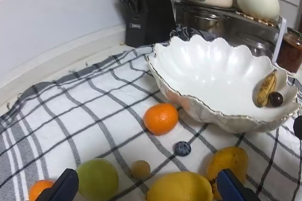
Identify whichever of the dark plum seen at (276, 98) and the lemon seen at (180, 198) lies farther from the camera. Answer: dark plum
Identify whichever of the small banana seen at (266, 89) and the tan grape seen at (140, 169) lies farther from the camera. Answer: small banana
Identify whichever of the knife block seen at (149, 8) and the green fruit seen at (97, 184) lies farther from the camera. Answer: knife block
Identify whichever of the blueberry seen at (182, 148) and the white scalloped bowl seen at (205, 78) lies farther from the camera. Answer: white scalloped bowl
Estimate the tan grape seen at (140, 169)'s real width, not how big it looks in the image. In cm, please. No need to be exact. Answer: 2
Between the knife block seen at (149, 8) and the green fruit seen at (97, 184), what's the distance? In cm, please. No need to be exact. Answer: 44
